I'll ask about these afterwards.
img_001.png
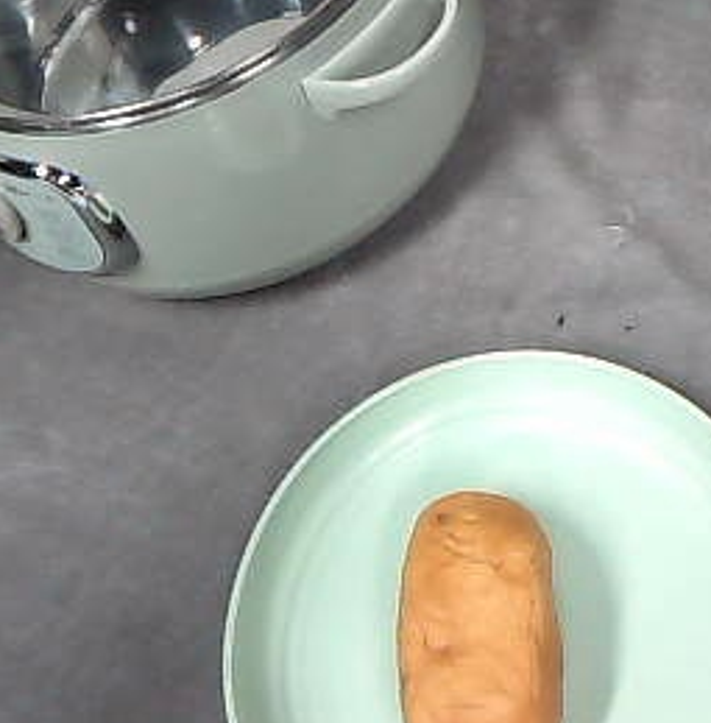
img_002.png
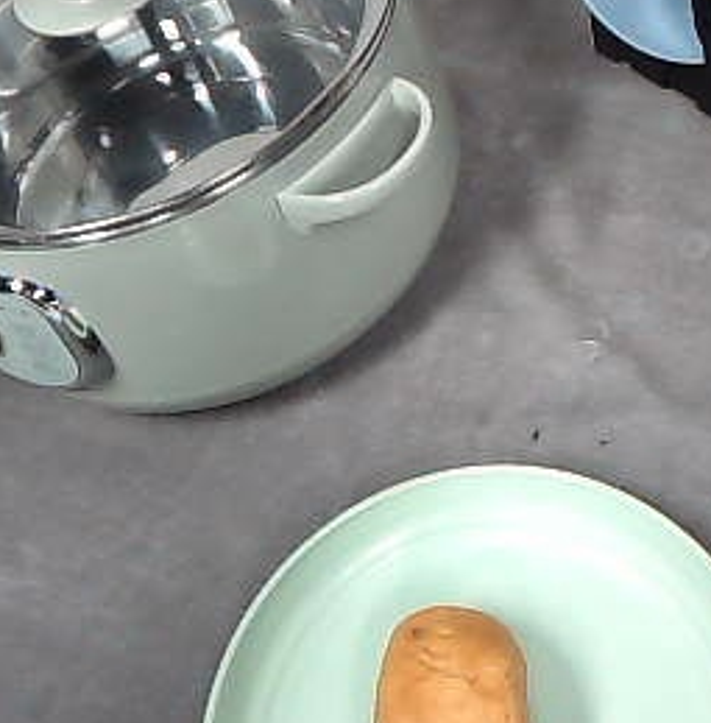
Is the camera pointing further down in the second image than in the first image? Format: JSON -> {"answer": "no"}
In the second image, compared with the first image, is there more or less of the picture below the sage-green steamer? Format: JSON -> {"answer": "less"}
